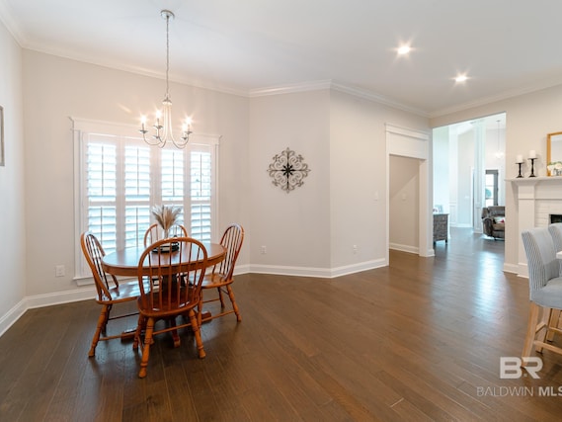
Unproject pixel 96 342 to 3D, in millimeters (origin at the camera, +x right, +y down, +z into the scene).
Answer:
(-1386, 986, 2022)

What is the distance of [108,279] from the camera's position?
335cm

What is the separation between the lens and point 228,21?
258 cm

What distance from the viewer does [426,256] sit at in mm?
5304

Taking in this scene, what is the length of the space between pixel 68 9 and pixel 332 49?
8.54 ft

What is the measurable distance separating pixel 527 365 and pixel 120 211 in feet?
13.6

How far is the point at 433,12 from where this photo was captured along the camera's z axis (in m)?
2.45

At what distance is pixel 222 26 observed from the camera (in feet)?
8.72

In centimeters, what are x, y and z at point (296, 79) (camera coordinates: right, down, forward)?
(23, -189, 386)

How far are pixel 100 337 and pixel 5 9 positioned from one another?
3.03 meters

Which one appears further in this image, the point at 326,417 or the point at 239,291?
the point at 239,291

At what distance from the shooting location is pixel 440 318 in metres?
2.60

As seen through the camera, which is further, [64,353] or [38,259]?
[38,259]

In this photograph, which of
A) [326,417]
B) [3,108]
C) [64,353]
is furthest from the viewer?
[3,108]

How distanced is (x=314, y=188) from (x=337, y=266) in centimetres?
124

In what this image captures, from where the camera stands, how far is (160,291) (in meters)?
1.90

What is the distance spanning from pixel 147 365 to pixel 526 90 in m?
5.90

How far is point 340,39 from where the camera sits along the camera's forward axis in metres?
2.89

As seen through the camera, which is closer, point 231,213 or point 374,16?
point 374,16

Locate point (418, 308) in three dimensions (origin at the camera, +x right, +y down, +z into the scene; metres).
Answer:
(1.46, 1.04, 2.85)

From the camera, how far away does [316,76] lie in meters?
3.78

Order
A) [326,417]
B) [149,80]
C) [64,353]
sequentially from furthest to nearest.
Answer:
[149,80], [64,353], [326,417]

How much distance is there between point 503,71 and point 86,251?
5214 mm
